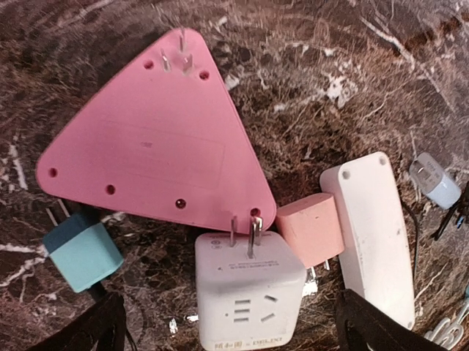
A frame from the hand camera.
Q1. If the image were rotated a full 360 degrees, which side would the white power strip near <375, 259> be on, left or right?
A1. right

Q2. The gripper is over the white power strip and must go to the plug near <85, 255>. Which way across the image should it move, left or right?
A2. left

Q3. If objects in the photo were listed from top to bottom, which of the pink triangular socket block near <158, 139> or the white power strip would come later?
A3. the white power strip

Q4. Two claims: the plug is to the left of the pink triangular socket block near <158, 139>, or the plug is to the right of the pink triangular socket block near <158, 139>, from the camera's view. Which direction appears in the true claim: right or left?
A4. left

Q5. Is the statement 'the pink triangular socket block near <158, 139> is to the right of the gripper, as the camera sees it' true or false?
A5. false

